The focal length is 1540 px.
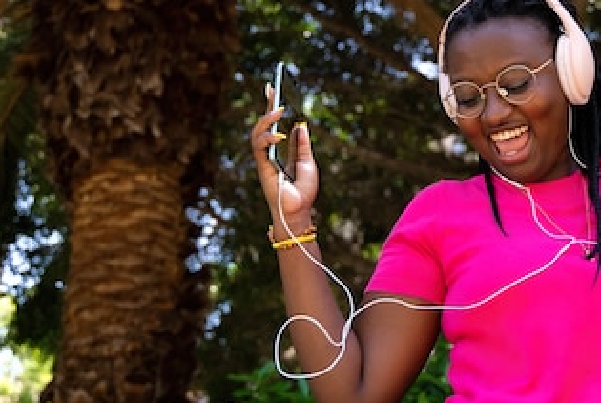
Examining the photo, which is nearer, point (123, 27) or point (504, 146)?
point (504, 146)

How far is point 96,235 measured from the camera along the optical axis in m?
7.64

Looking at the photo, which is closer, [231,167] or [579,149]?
[579,149]

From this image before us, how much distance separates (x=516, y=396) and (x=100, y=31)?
18.7ft

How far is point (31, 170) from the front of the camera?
37.3 feet

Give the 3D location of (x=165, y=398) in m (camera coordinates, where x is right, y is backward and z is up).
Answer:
(-0.65, -7.49, -0.94)

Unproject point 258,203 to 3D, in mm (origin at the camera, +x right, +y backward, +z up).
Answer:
(-299, -11066, -13)

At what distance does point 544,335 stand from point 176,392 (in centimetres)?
548

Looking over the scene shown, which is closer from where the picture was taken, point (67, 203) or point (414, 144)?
point (67, 203)

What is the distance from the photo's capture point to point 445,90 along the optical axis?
2.48 m

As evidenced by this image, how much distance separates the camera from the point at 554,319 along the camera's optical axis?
2.21m

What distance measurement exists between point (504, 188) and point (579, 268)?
267mm

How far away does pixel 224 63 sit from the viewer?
806 cm

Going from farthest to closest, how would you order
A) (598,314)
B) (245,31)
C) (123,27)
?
(245,31), (123,27), (598,314)

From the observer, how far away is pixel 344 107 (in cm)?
1128

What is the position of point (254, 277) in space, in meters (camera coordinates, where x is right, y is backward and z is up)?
(-0.33, -11.23, -0.55)

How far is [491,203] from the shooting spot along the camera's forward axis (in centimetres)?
242

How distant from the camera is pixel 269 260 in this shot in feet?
36.6

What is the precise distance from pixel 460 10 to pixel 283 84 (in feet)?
1.12

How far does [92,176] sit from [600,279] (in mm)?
5708

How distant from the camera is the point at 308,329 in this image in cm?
243

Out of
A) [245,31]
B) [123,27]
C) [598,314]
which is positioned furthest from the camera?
[245,31]

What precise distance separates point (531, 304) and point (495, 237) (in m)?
0.16
